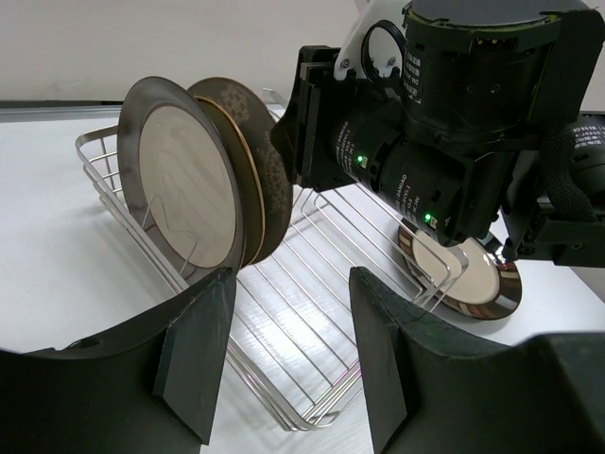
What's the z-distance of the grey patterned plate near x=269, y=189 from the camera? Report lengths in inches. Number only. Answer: 13.5
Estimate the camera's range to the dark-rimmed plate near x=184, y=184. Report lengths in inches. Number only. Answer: 14.7
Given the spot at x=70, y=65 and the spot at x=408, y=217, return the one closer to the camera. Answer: spot at x=408, y=217
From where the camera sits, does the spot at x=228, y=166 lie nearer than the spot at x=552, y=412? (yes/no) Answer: No
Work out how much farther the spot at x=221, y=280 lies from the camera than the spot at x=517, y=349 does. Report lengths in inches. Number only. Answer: 3.5
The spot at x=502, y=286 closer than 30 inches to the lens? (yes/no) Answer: Yes
